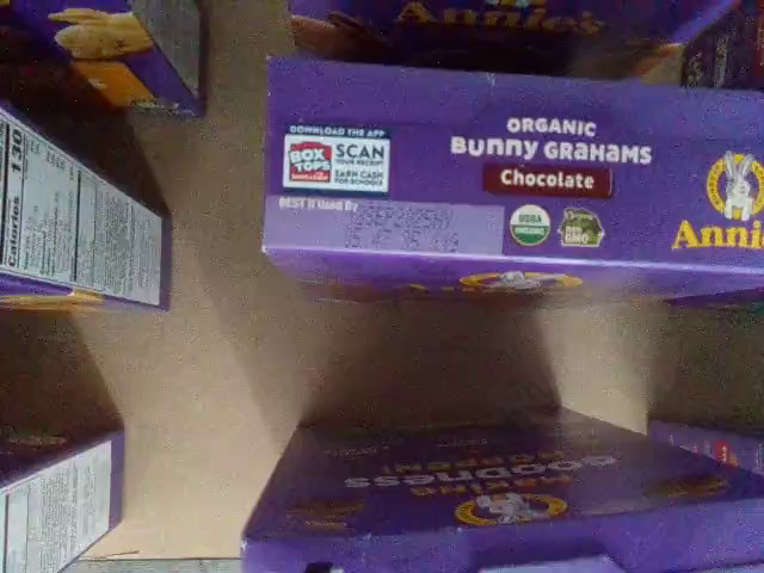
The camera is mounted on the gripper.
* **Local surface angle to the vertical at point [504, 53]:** 0°
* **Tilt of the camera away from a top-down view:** 4°
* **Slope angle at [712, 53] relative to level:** 89°
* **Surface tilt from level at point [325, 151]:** 2°
